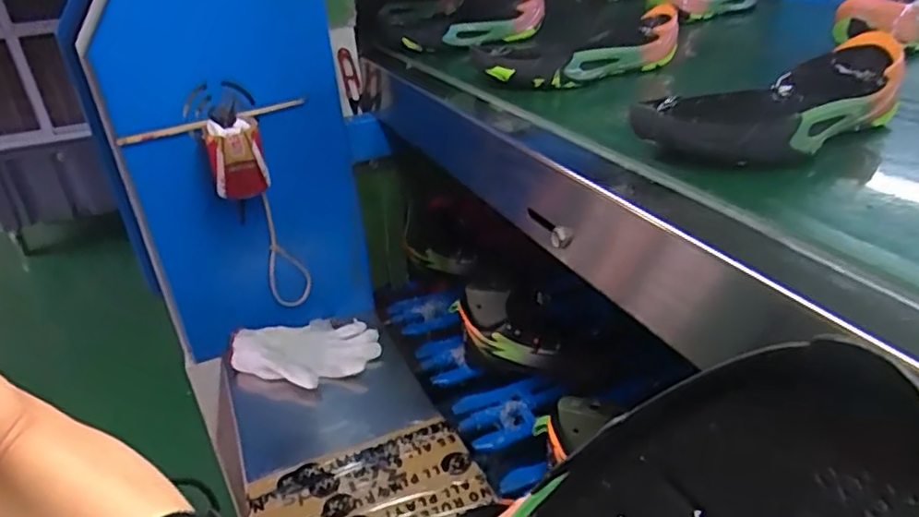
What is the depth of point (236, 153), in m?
0.776
